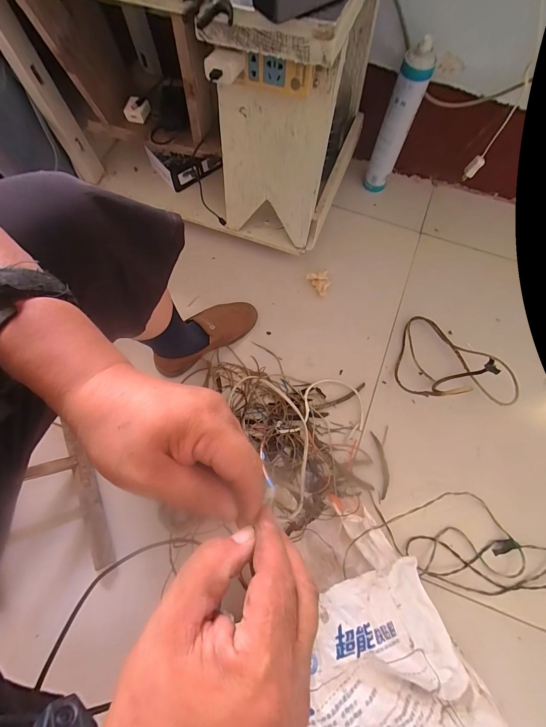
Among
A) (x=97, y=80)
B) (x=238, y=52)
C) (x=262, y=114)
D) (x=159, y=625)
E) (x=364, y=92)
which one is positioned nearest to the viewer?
(x=159, y=625)

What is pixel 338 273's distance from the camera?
769 millimetres

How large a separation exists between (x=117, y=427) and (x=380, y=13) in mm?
897

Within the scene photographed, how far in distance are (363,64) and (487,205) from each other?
1.522 feet

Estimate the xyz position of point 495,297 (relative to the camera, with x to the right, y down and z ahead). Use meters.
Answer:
(0.545, -0.162, 0.752)

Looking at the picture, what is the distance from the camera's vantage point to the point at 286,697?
0.133 metres

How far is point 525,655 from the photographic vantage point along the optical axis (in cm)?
54.9

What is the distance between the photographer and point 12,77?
58.4 cm

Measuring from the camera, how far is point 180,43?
44.7 centimetres

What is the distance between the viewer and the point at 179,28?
42.1cm

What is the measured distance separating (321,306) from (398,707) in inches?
27.89

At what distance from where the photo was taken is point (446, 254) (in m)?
0.797

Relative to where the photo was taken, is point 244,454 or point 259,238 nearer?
point 244,454

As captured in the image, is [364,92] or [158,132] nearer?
[158,132]

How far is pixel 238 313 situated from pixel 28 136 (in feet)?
1.782

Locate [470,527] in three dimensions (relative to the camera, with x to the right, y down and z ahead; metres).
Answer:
(0.392, 0.325, 0.610)

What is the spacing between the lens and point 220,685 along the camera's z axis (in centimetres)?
12.9

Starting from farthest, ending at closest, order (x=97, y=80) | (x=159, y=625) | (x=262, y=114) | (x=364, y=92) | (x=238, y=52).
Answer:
1. (x=364, y=92)
2. (x=97, y=80)
3. (x=262, y=114)
4. (x=238, y=52)
5. (x=159, y=625)

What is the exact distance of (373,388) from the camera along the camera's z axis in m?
0.695

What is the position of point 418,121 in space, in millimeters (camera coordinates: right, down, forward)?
(333, -556, 704)

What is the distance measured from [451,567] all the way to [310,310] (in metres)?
0.600

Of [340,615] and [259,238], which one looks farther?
[259,238]

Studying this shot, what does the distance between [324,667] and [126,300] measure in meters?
0.549
